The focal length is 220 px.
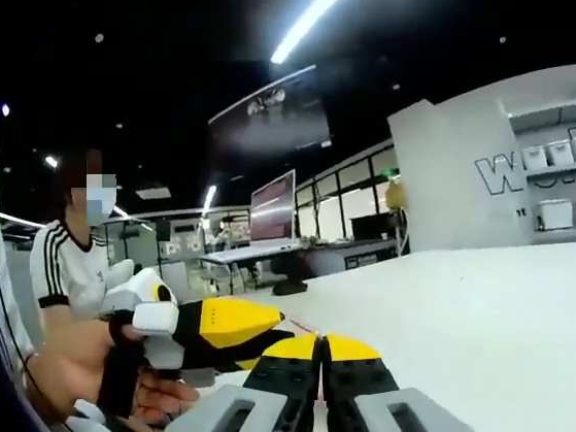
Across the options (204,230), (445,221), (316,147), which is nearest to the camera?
(316,147)

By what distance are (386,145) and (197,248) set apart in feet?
16.170

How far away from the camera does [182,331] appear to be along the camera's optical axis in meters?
0.111

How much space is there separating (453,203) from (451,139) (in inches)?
33.06

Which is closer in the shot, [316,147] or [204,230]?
[316,147]

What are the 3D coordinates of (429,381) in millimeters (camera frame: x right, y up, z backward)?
(126, -151, -125)

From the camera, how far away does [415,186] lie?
8.431 feet

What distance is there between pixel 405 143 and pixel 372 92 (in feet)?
2.839

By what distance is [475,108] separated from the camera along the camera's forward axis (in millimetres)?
1723

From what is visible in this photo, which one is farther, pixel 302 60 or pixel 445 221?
pixel 445 221

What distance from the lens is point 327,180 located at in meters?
5.005

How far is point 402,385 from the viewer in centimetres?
13.5

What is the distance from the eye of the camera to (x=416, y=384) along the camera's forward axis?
0.424 ft

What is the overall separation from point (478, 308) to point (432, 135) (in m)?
2.894

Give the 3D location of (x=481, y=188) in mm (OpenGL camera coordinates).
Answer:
(2232, 399, -1800)

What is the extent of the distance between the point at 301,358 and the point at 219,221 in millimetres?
5819

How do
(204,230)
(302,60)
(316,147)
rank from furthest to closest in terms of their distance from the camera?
1. (204,230)
2. (302,60)
3. (316,147)

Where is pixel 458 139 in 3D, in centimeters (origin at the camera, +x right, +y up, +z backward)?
(207.4, 103.4, -201.0)

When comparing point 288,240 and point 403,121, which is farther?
point 403,121

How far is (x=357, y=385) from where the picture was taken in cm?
5.5

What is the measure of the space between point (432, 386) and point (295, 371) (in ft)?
0.538

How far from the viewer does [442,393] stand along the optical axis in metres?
0.102

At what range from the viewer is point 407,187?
8.767 ft
